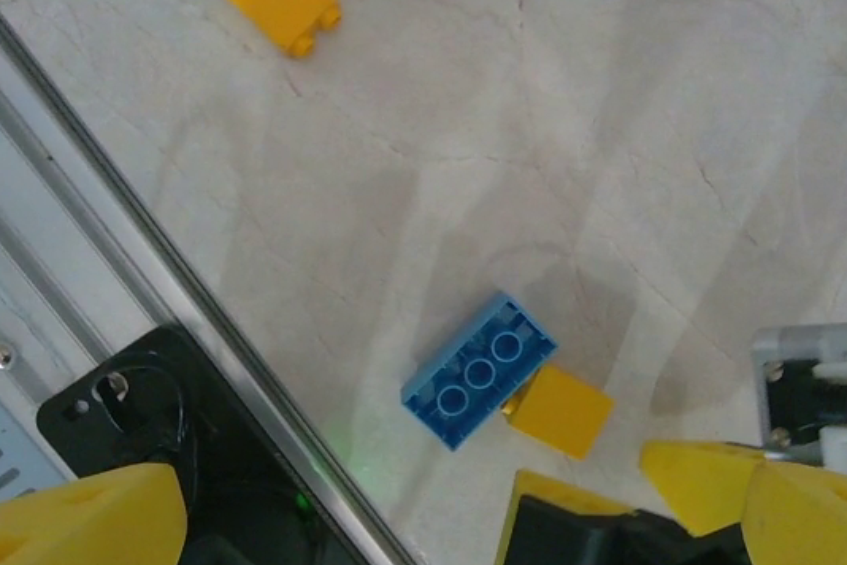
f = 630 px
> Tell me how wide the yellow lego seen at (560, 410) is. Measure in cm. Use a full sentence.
The real width of the yellow lego seen at (560, 410) is roughly 4.1 cm.
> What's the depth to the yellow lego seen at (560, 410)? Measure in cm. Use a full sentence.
The range from the camera to the yellow lego seen at (560, 410) is 27.3 cm.
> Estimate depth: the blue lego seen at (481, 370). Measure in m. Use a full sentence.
The distance between the lens and the blue lego seen at (481, 370) is 0.263 m.
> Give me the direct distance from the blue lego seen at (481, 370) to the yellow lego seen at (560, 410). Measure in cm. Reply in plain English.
Straight-line distance, the blue lego seen at (481, 370) to the yellow lego seen at (560, 410): 4.1 cm.
